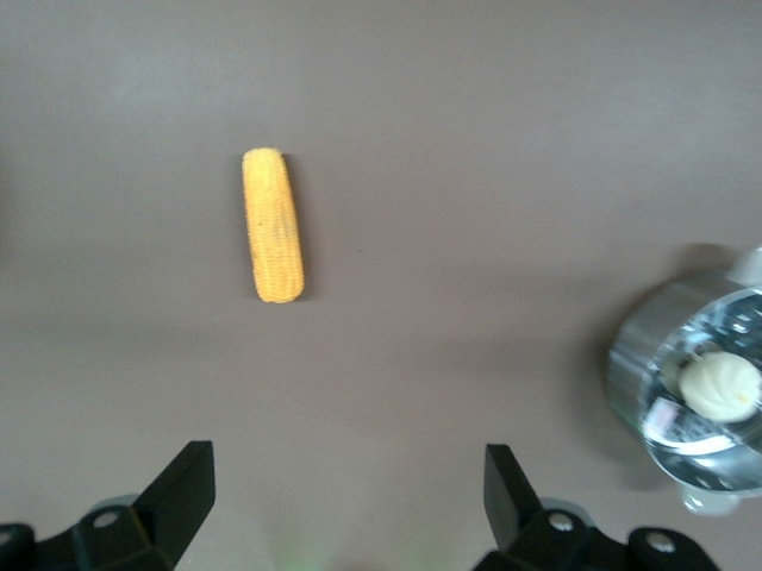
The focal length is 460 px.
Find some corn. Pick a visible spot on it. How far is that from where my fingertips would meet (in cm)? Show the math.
Where the fingertips would meet: at (353, 454), depth ≈ 16.4 cm
Corn: at (268, 201), depth ≈ 44.4 cm
Ahead = object depth - fingertip depth = 44.4 - 16.4 = 28.0 cm
Right of the fingertips ≈ -10.1 cm
Down from the fingertips ≈ -14.2 cm
Distance = sqrt(ahead^2 + right^2 + down^2) = sqrt(28.0^2 + (-10.1)^2 + (-14.2)^2) = 33.0 cm
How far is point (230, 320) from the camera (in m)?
0.524
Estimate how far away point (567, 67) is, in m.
0.458
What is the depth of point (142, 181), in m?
0.481
